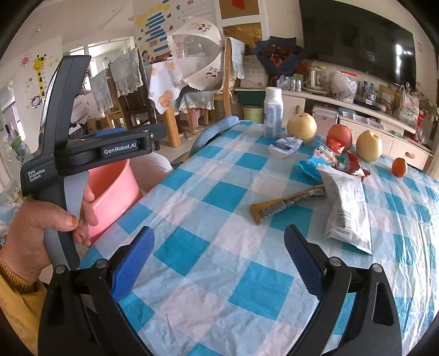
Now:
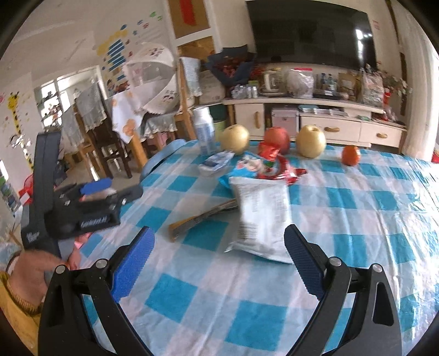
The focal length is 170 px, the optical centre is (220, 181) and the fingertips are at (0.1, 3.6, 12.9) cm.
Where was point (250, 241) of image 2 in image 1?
[347, 229]
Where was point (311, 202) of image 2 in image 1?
[375, 202]
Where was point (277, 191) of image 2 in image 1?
[358, 186]
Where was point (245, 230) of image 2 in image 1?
[345, 217]
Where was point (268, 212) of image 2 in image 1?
[355, 203]
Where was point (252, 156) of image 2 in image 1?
[325, 148]
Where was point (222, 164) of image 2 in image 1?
[294, 149]
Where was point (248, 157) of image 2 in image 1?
[323, 147]
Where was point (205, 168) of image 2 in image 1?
[279, 150]
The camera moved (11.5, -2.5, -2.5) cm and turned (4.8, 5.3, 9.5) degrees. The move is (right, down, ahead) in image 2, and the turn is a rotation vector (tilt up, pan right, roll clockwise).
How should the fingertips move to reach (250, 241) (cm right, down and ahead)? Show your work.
In image 1: (347, 229)
Lens distortion: too large to triangulate
Estimated depth ≈ 19.7 cm
Right of the camera ≈ 3.6 cm
Down from the camera ≈ 7.4 cm
From the fingertips = (right, down, depth) - fingertips = (3.6, 7.4, 19.7) - (0.1, 3.6, 12.9) = (3.5, 3.8, 6.8) cm
Between the fingers? no
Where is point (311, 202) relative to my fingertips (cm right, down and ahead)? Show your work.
In image 1: (375, 202)
Lens distortion: too large to triangulate
Estimated depth ≈ 26.4 cm
Right of the camera ≈ 15.8 cm
Down from the camera ≈ 3.7 cm
From the fingertips = (right, down, depth) - fingertips = (15.8, 3.7, 26.4) - (0.1, 3.6, 12.9) = (15.7, 0.1, 13.5) cm
Between the fingers? no
